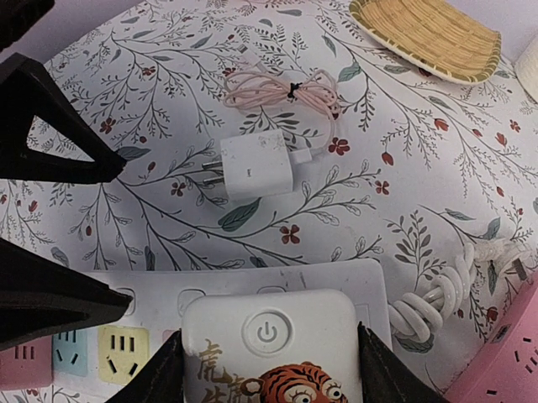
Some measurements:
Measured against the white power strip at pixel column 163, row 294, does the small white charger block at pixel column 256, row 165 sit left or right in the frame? right
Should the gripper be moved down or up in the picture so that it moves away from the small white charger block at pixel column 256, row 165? down
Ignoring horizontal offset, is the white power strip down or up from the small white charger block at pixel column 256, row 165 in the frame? down
